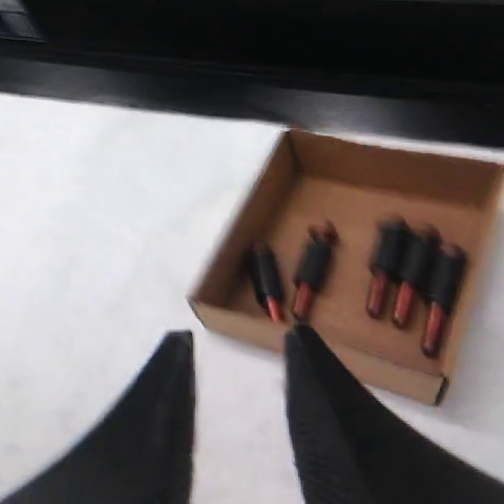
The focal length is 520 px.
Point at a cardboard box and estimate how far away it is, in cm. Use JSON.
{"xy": [350, 215], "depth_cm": 44.0}
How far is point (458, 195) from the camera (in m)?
0.41
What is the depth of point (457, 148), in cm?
47.0
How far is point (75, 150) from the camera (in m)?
0.60
